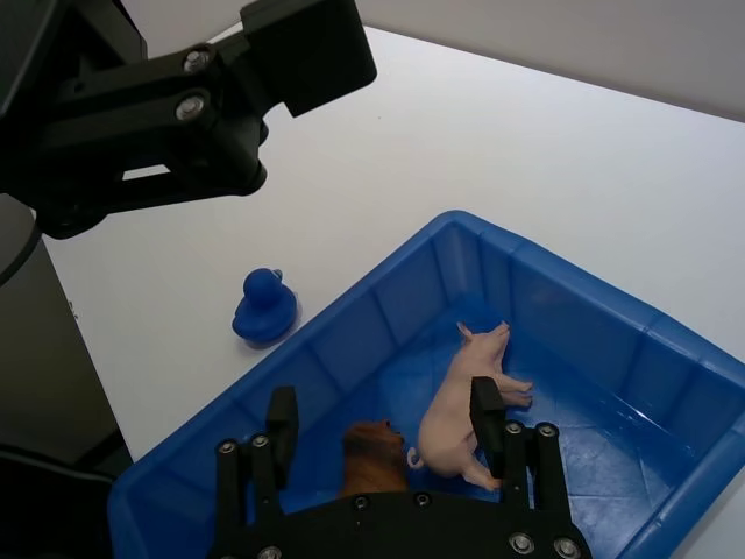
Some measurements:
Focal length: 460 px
| depth to the pig at (446, 443) | 23.5 cm. |
| the small blue duck toy width | 4.2 cm. |
| nearest to cam (the small blue duck toy|the blue box) | The blue box. |
